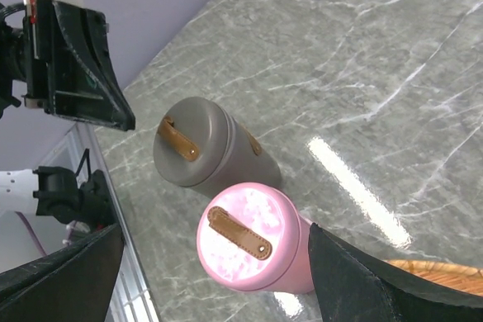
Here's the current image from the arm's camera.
distance left right from fingers to the grey lid @ (x=197, y=116) (centimeters)?

left 2.8 cm

In which direction and by how much should the end effector translate sideways to align with the pink container @ (x=253, y=232) (centimeters)?

right 3.1 cm

The grey lid @ (x=197, y=116): still ahead of the fingertips after they advance 30 cm in the direction they face?

no

Tell me the along-axis distance from the gripper's tips to the pink container @ (x=253, y=232). (in centimeters)

8.5 cm

Is the grey container @ (x=206, y=153) left or right of the gripper, and by how much (centimeters)?

left 1.6 cm

